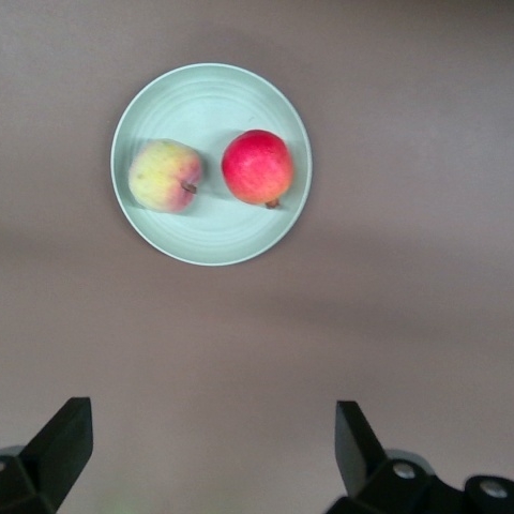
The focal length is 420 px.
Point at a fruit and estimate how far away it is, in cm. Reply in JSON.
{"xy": [164, 174], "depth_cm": 43.2}
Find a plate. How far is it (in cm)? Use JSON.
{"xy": [200, 106], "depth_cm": 47.2}
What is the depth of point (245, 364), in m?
0.57
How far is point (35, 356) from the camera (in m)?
0.55
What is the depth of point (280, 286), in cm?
54.2
